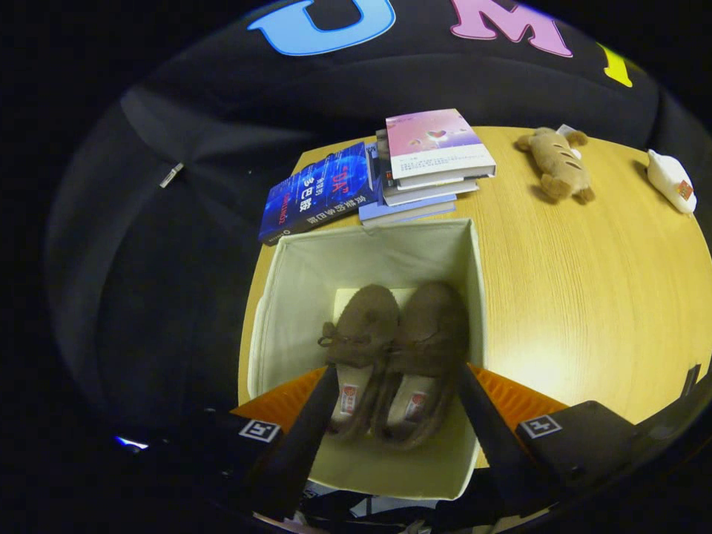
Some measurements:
[request] Hey, which is nearer the camera, the blue book at (316, 193) or the open cream fabric storage box at (291, 297)? Answer in a sentence.
[reply] Between the blue book at (316, 193) and the open cream fabric storage box at (291, 297), the one closer to the camera is the open cream fabric storage box.
[request] What's the distance to the plush toy at (558, 170) from the camera position? [cm] A rough figure will do. Answer in a sentence.
[reply] The estimated depth of the plush toy at (558, 170) from the camera is 28 centimetres.
[request] Does point (216, 375) sit beyond the 200 centimetres mark from the camera? (Y/N)
[reply] N
[request] Please verify whether the lens is less than 13 centimetres from point (592, 174). (Y/N)
[reply] N
[request] Taking depth into account, what's the distance between the open cream fabric storage box at (291, 297) and the blue book at (316, 193)? [cm] A rough figure will do. Answer in a sentence.
[reply] As the crow flies, the open cream fabric storage box at (291, 297) to the blue book at (316, 193) is 27 centimetres.
